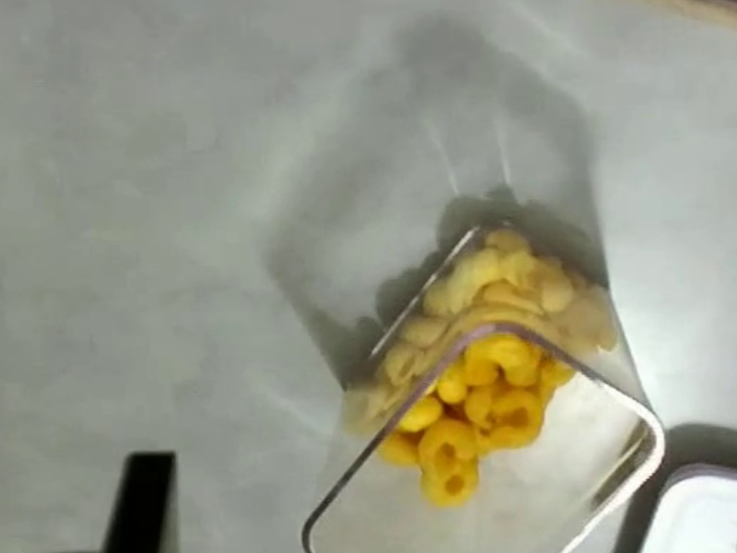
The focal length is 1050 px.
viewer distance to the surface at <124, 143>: 58.9 centimetres
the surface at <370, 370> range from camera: 60.5 centimetres
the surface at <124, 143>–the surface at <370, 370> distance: 19.0 centimetres
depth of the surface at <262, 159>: 58.4 centimetres
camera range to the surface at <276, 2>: 55.3 centimetres
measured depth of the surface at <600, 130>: 55.9 centimetres
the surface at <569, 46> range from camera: 54.6 centimetres
